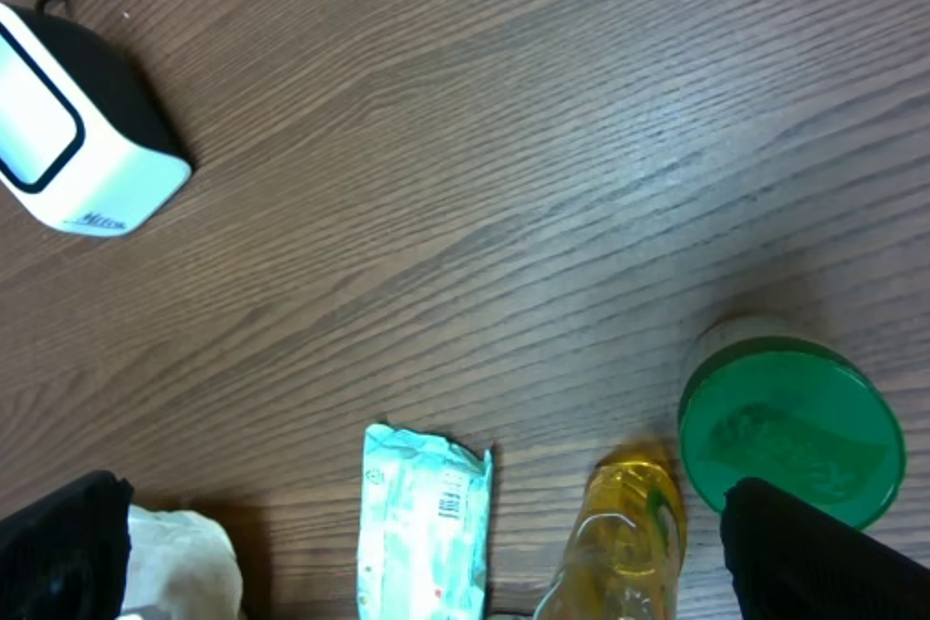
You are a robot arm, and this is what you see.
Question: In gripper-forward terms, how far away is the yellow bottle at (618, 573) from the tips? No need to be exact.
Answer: Around 8 cm to go.

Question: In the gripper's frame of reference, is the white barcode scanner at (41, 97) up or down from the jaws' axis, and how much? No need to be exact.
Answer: It's 3 cm up.

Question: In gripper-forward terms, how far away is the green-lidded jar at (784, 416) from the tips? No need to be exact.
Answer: Around 9 cm to go.

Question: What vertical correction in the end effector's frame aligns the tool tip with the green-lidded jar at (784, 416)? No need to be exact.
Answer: The gripper should go 5 cm down.

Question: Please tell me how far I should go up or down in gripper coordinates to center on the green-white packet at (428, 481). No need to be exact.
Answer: It's 15 cm down.

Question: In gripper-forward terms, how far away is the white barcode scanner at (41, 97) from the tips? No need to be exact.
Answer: Around 27 cm to go.

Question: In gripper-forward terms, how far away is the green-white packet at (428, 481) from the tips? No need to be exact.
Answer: Around 17 cm to go.

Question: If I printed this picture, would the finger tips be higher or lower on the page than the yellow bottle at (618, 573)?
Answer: In the picture, the finger tips appear higher than the yellow bottle at (618, 573).

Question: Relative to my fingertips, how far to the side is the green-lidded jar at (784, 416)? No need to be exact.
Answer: Estimate: 11 cm to the right.

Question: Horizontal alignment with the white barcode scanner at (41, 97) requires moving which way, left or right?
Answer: Confirmed: left.

